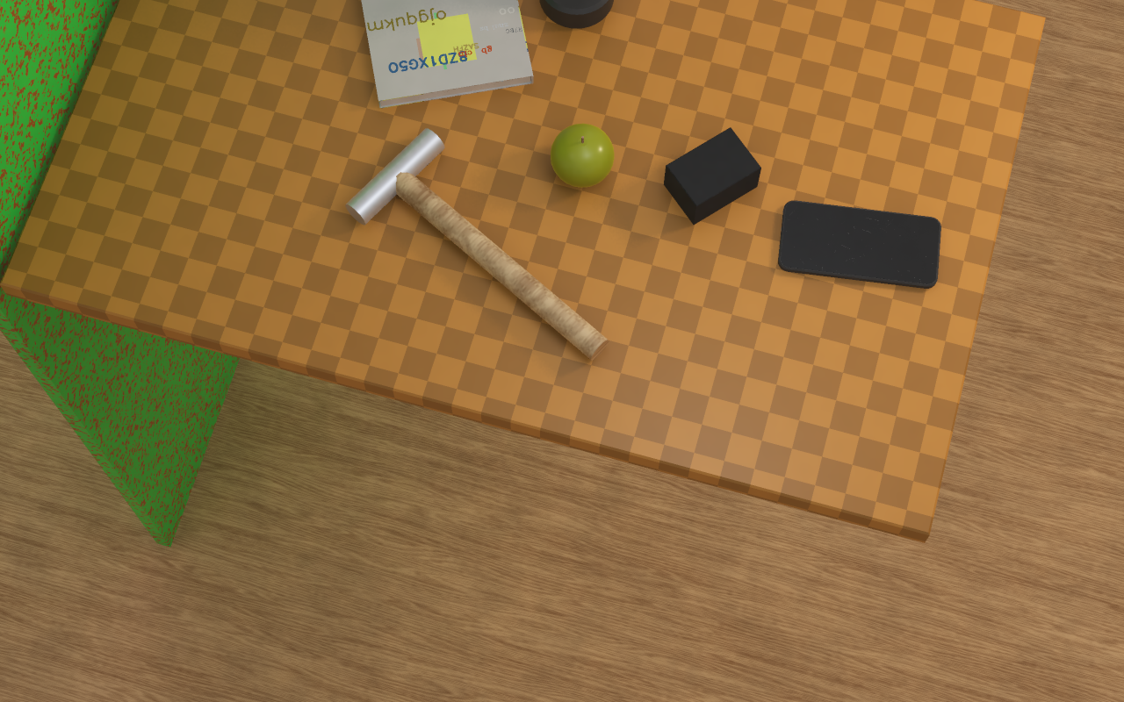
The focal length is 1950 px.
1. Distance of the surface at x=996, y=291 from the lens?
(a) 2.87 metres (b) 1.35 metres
a
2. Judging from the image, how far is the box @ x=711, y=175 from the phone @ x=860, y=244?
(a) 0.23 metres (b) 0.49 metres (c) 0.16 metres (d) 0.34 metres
c
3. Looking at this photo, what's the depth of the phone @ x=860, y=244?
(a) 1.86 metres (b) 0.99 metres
a
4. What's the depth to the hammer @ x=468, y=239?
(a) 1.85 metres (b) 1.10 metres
a
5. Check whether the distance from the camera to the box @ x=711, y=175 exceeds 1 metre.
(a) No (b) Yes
b
